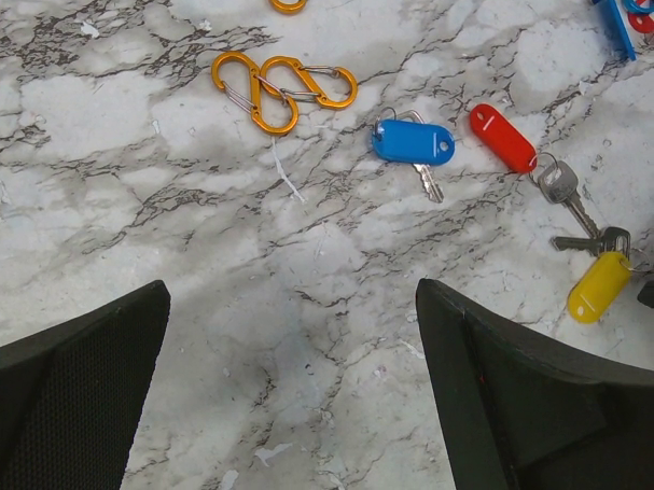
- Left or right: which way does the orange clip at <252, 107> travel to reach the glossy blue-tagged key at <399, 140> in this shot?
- Right
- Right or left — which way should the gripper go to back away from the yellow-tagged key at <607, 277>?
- Left
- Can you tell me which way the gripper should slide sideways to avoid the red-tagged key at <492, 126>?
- Left
